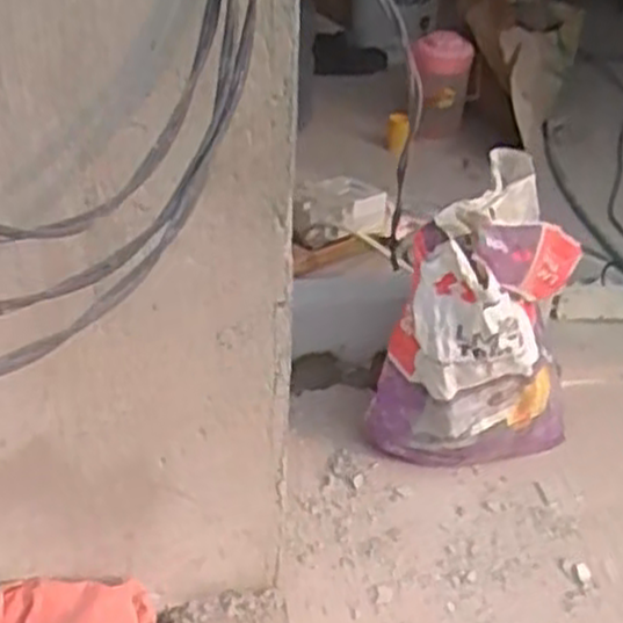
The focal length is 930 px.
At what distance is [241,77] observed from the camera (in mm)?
845

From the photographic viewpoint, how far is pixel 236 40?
81.9cm

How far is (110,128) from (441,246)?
19.78 inches

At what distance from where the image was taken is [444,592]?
1.32 m

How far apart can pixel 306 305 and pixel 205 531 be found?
59.6 cm

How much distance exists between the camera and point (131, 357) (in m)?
1.02

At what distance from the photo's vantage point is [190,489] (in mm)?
1171

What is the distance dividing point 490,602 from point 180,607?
16.82 inches

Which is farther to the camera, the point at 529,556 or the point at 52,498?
the point at 529,556

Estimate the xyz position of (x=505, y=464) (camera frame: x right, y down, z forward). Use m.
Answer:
(0.317, 0.251, 1.541)

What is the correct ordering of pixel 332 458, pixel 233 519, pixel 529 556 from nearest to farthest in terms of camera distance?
pixel 233 519
pixel 529 556
pixel 332 458

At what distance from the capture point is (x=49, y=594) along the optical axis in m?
1.19

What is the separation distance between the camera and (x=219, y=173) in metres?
0.94

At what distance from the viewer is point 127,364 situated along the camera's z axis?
103.0cm

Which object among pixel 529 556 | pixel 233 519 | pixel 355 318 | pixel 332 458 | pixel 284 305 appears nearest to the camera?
pixel 284 305

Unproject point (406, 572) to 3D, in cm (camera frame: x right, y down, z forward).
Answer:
(13.7, 37.7, 135.2)

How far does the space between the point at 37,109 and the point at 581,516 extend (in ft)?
3.35

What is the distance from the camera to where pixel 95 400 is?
3.459ft

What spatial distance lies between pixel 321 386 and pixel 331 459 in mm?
170

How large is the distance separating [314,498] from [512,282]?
1.464ft

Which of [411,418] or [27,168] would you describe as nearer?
[27,168]

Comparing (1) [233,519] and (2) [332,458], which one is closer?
(1) [233,519]

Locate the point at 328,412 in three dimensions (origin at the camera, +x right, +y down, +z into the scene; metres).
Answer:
(0.030, 0.178, 1.650)
